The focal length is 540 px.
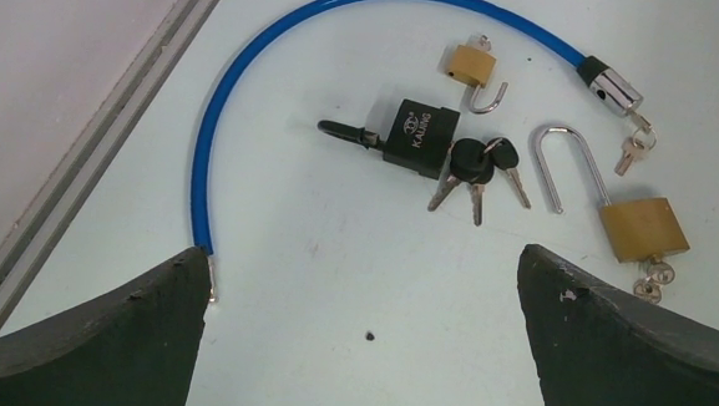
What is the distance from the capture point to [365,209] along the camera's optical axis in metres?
0.410

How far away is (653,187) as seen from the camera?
1.439ft

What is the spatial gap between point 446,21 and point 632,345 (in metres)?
0.458

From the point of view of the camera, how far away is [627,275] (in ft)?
1.324

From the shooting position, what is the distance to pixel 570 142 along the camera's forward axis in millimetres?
452

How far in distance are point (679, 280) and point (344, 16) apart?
0.358 metres

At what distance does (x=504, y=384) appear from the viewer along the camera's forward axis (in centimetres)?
36.4

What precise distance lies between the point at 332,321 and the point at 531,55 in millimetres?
304

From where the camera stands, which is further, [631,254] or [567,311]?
[631,254]

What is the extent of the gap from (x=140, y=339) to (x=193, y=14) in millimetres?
456

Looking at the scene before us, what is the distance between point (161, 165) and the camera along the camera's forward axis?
0.413m

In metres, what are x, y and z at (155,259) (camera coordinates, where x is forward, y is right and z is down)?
(0.381, -0.144, 0.040)

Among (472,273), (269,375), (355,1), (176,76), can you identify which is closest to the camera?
(269,375)

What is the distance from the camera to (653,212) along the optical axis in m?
0.410

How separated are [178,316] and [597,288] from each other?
0.092 meters

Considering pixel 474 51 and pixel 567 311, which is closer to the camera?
pixel 567 311

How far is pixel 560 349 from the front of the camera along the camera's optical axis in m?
0.116

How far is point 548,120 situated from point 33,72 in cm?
40.8

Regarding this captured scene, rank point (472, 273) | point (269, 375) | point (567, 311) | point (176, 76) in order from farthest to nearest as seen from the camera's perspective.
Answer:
point (176, 76)
point (472, 273)
point (269, 375)
point (567, 311)

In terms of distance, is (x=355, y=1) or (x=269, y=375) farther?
(x=355, y=1)

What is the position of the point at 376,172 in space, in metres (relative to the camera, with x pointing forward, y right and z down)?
(0.425, 0.014, -0.024)

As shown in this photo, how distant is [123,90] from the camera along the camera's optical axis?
1.568ft

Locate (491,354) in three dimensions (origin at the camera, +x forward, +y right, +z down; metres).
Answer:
(0.372, 0.092, 0.105)
